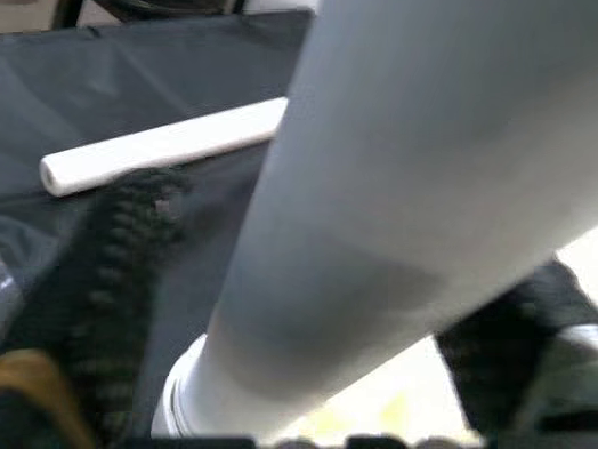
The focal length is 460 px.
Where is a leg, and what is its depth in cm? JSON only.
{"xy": [389, 153], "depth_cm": 5.7}
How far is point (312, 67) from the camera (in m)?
0.064
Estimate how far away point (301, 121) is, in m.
0.067
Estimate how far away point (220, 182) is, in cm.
36.9
